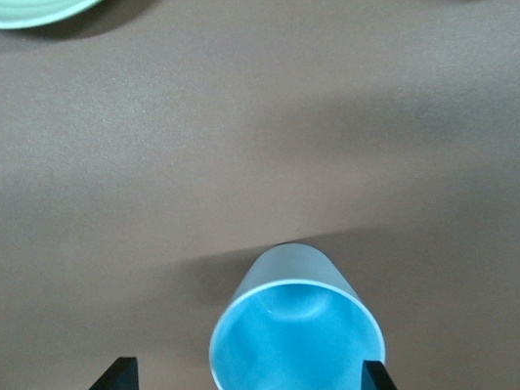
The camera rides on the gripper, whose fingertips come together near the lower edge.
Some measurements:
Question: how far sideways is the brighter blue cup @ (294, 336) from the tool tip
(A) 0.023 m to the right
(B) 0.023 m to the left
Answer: A

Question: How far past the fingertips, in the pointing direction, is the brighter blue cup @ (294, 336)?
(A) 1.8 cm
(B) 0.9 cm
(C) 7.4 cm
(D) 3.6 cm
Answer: C

